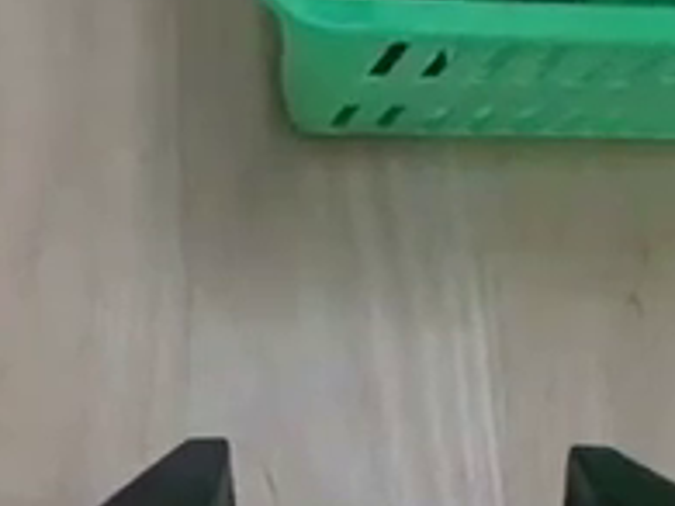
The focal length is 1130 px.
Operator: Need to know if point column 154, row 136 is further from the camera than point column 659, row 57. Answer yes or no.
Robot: Yes.
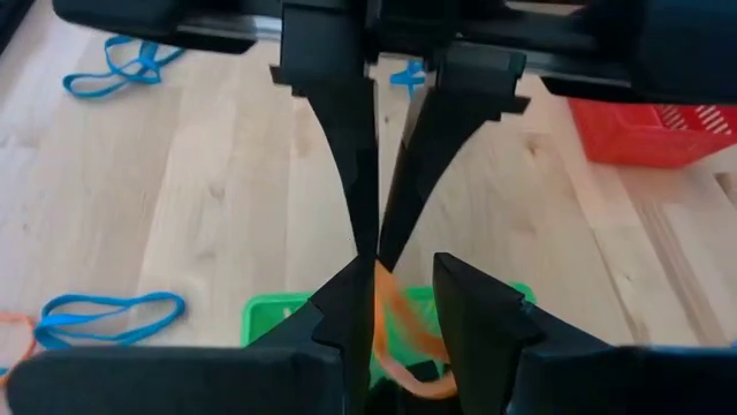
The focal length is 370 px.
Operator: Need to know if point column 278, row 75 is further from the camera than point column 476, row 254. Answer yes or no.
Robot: No.
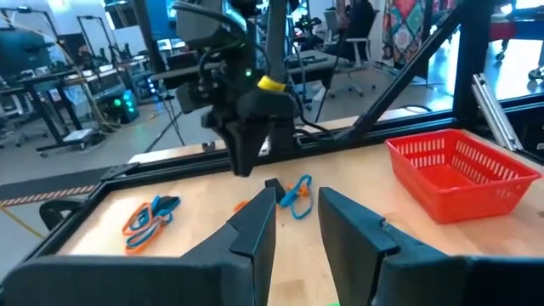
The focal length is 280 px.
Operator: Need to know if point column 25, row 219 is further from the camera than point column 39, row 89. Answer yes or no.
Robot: No.
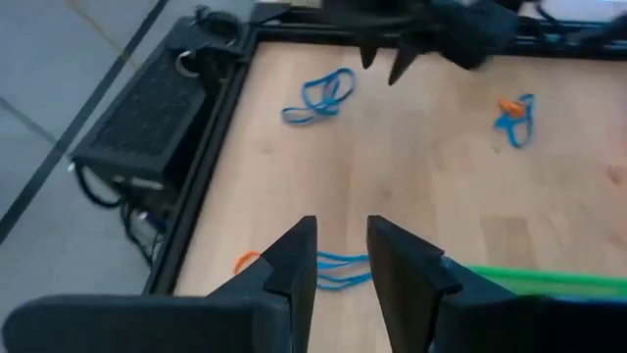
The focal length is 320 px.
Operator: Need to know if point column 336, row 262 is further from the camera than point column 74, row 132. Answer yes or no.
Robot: No.
